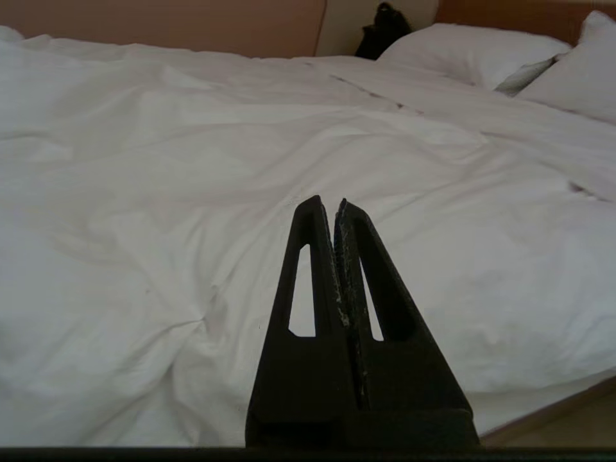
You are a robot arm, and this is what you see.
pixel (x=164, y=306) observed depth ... 36 cm.
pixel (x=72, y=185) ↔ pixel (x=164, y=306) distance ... 19 cm.
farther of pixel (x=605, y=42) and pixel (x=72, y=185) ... Pixel (x=605, y=42).
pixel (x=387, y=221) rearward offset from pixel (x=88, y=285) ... 18 cm.
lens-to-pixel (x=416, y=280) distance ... 46 cm.
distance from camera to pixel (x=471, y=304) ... 48 cm.
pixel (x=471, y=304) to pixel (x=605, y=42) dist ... 139 cm.
